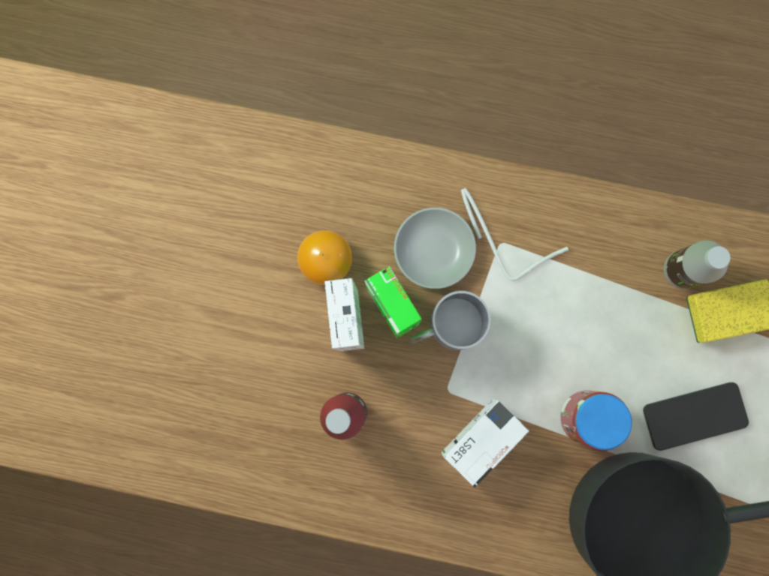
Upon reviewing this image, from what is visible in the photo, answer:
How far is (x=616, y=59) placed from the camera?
2148 mm

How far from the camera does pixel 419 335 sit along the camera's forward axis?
4.264 ft

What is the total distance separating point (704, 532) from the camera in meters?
1.335

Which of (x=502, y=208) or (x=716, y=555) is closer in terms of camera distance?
(x=716, y=555)

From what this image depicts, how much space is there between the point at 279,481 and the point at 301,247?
35.2 cm

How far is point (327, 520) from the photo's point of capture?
53.92 inches

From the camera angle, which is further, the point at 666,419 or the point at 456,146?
the point at 456,146

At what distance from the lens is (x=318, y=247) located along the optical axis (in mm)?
1331

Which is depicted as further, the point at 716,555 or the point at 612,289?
the point at 612,289

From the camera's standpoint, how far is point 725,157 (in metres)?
2.125

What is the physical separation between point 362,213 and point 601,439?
1.587ft

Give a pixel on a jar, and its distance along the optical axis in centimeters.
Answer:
(596, 420), 126.0 centimeters

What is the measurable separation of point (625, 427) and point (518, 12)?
48.40 inches

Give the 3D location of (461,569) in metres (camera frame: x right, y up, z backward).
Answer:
(0.171, -0.627, -2.052)

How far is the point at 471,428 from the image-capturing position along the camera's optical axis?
130.3 centimetres

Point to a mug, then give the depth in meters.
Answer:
(457, 322), 1.387 meters

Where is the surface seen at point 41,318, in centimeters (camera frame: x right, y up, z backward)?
(-52.0, -4.6, -140.1)

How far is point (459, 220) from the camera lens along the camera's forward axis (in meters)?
1.381

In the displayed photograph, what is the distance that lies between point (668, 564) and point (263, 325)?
0.695m
